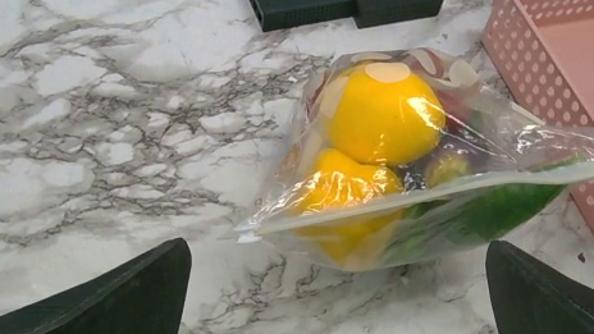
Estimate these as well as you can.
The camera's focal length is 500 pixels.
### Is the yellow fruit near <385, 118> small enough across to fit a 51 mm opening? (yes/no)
No

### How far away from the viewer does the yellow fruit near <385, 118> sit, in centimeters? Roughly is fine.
30 cm.

